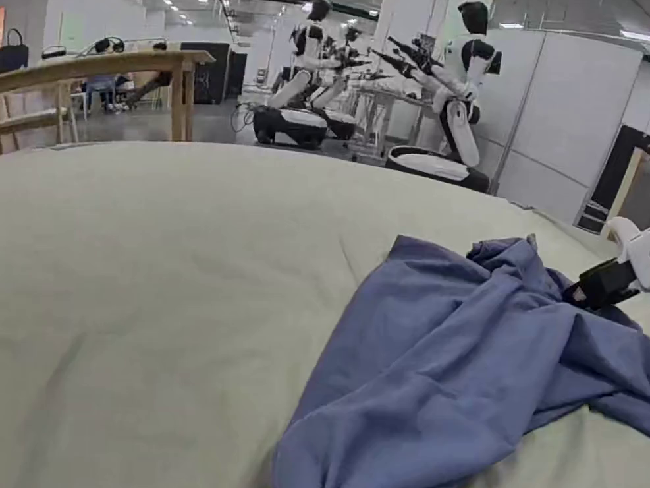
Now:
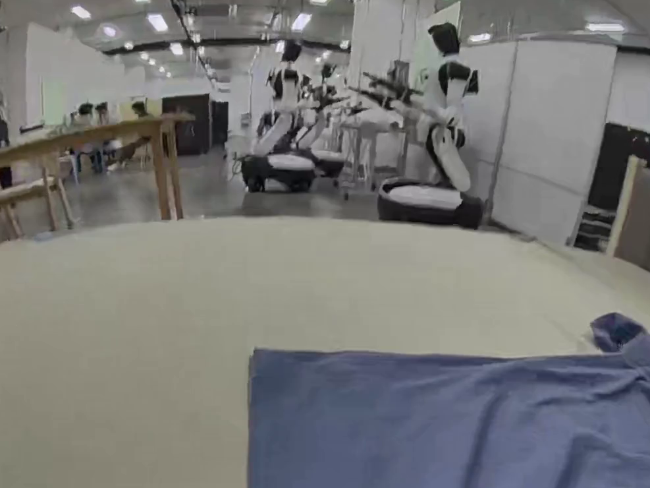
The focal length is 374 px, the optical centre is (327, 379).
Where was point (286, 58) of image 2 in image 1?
[312, 17]
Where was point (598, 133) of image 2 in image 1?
[612, 134]
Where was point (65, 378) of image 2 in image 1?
[93, 229]
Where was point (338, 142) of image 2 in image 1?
[353, 107]
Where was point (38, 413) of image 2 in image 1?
[66, 249]
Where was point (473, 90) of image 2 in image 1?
[494, 70]
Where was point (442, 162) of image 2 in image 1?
[454, 135]
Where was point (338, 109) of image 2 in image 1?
[357, 72]
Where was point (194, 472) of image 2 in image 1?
[211, 287]
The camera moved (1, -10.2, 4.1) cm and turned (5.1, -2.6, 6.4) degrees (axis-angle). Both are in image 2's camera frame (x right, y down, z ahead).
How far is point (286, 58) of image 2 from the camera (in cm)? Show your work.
Match in image 1: (312, 17)
Lens distortion: too large to triangulate
Estimated depth ≈ 259.2 cm
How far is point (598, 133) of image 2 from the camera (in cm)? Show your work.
Match in image 1: (612, 134)
Lens distortion: too large to triangulate
Estimated depth ≈ 177.5 cm
